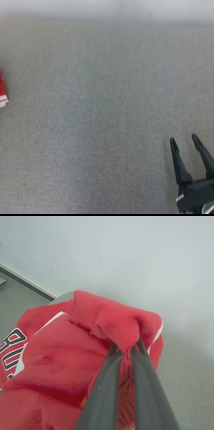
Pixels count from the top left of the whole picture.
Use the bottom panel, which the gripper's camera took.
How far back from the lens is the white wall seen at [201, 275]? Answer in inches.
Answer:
Approx. 16.9 in
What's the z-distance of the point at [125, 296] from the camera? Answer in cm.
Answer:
Approx. 59.4 cm
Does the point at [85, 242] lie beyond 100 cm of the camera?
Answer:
No
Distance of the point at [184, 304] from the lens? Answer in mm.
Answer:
Approx. 514 mm
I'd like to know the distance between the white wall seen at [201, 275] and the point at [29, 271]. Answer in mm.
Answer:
Approx. 711 mm
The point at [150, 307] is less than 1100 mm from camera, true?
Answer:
Yes
